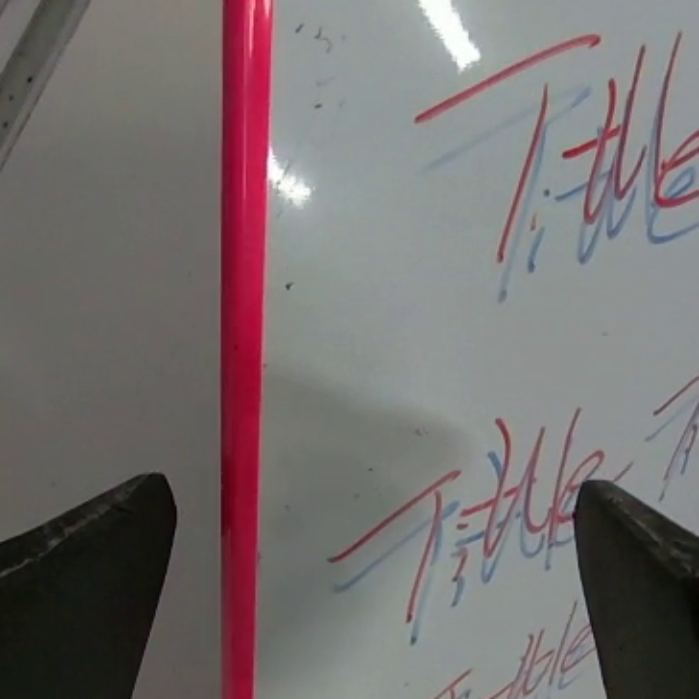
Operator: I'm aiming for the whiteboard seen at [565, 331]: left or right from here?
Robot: right
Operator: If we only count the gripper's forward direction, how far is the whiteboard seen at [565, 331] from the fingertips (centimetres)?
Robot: 4.8
